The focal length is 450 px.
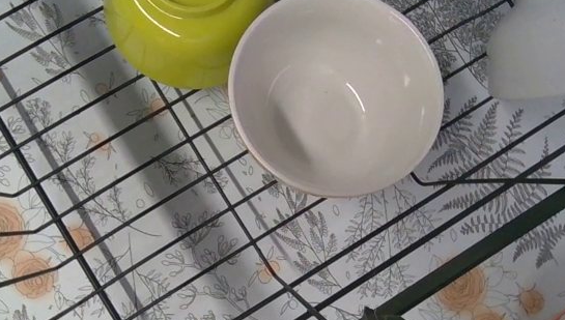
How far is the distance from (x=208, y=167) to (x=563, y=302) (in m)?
0.282

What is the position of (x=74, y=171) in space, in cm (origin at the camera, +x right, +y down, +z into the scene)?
(-14.5, 0.8, 29.6)

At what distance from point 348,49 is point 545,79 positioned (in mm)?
109

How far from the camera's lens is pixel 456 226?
0.338m

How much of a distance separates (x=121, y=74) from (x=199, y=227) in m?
0.122

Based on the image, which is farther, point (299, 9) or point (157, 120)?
point (157, 120)

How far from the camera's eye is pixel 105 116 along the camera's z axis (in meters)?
0.305

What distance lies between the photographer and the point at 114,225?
0.968ft

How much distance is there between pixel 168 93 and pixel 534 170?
279mm

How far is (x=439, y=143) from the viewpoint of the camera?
0.344 metres

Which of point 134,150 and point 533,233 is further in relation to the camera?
point 533,233

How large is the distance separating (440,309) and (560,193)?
0.537ft

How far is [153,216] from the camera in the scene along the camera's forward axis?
0.985 ft

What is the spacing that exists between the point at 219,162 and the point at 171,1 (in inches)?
4.38

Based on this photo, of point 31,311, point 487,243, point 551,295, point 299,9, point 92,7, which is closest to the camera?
point 487,243

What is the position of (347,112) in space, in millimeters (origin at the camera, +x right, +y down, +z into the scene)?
(41, -30, 297)

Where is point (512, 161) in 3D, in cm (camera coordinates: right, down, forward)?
(17.1, 0.2, 35.3)

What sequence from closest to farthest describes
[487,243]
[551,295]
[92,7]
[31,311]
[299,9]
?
[487,243] → [299,9] → [31,311] → [92,7] → [551,295]

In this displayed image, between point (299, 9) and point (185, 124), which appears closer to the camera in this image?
point (299, 9)

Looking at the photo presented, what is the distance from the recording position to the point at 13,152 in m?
0.289

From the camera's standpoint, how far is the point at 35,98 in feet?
0.978

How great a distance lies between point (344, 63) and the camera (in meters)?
0.289

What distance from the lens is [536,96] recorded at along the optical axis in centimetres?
26.7
